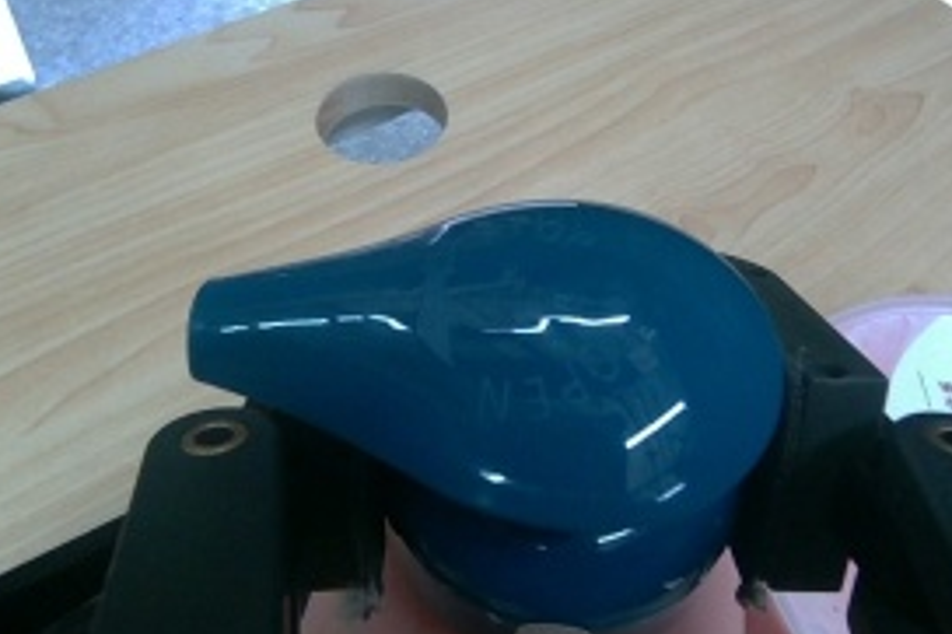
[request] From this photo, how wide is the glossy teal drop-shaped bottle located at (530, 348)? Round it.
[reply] 0.05 meters
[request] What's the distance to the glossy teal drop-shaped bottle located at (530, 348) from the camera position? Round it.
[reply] 0.07 meters
